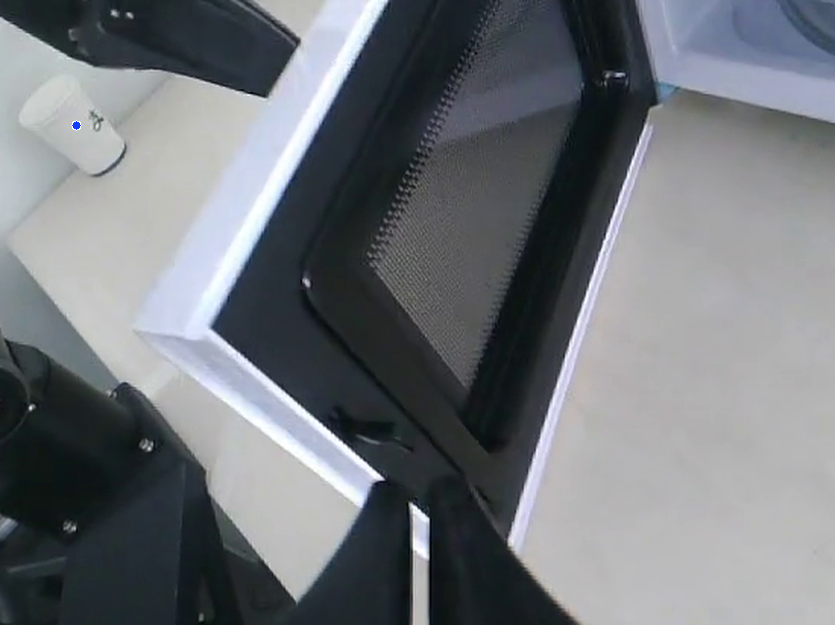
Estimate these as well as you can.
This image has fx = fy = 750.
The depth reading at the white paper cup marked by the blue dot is 80.9cm.
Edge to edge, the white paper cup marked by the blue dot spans 6.6cm.
